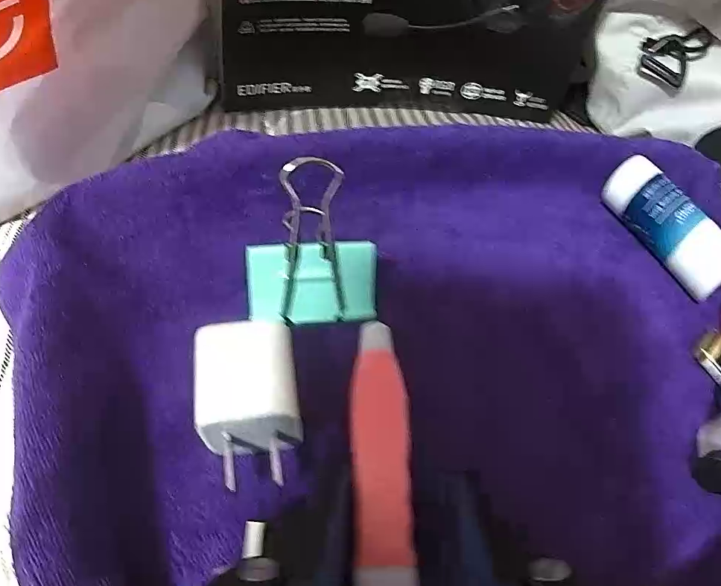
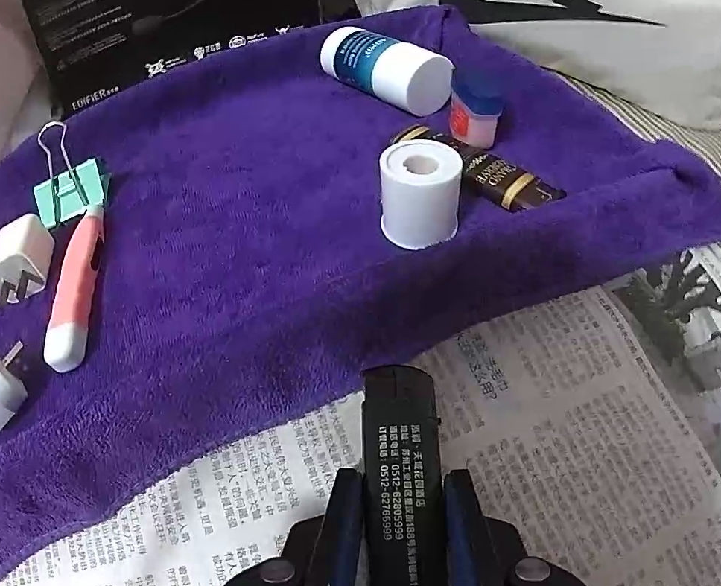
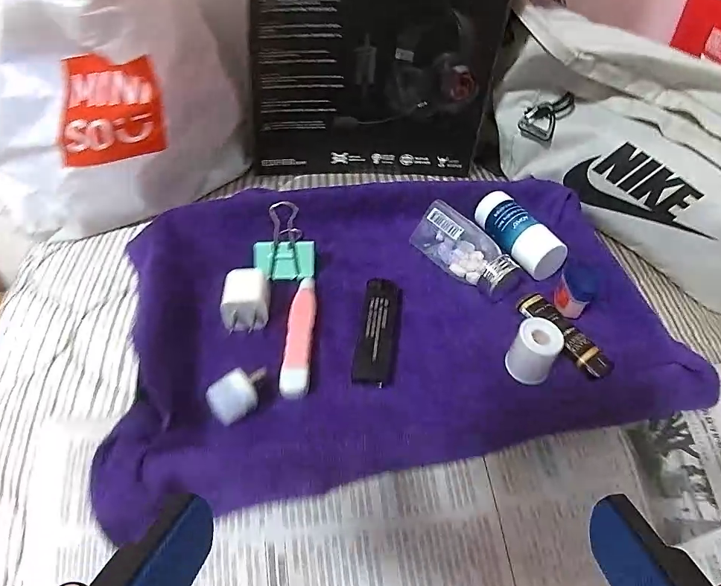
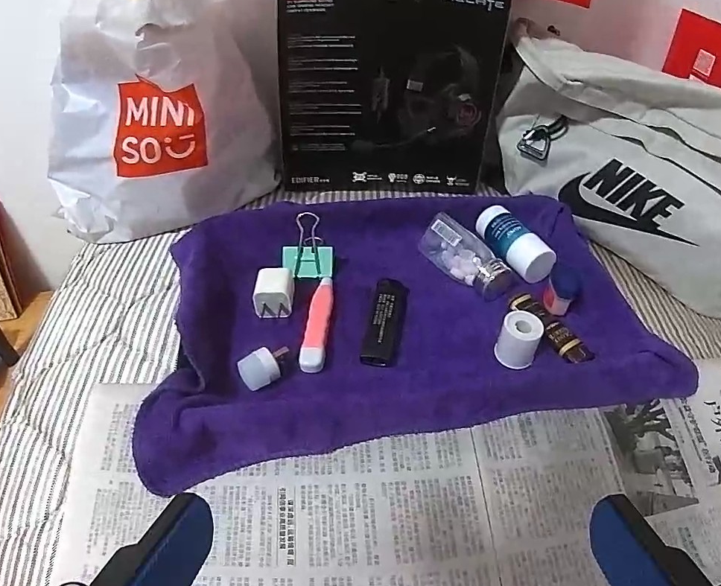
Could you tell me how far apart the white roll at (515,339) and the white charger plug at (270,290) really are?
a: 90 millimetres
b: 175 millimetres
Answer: b
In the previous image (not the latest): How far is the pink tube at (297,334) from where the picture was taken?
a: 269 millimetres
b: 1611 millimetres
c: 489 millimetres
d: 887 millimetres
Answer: a
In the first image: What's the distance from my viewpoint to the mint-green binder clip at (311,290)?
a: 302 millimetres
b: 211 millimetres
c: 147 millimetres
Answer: c
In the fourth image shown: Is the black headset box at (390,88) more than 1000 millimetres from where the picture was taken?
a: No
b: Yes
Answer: a
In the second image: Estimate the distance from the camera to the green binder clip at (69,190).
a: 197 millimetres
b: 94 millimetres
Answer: a
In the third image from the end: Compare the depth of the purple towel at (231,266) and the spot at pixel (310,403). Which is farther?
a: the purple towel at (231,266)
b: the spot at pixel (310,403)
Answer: a
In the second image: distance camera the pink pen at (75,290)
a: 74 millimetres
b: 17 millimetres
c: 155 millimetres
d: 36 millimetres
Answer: c
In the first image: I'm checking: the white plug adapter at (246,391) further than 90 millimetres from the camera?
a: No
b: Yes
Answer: b
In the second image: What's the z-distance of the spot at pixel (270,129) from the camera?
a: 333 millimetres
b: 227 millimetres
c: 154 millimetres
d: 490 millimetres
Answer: b
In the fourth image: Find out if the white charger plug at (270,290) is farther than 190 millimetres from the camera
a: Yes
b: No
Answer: a
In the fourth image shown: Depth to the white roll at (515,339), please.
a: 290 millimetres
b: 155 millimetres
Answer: a
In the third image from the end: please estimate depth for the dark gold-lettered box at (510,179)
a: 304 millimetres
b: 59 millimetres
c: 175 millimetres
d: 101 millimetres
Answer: c
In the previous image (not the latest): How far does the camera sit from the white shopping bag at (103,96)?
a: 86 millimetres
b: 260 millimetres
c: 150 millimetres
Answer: b
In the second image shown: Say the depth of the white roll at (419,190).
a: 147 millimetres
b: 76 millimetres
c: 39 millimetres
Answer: a
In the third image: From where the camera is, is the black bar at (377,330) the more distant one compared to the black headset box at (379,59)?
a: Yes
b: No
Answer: b
